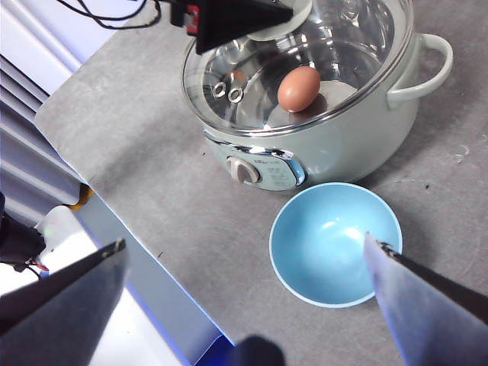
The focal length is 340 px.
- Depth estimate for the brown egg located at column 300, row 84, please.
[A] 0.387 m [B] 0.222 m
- [A]
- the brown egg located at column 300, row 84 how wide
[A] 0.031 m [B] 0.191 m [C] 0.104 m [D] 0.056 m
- [D]
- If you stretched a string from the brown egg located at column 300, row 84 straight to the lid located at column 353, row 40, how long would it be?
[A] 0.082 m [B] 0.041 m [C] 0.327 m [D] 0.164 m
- [A]
